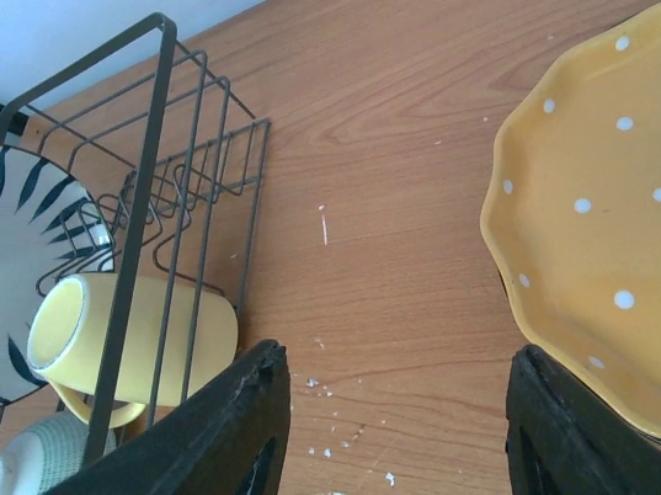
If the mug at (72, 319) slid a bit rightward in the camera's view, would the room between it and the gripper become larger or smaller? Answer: Smaller.
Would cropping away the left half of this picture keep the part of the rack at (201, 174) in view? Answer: No.
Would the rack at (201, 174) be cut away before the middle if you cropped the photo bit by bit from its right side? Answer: No.
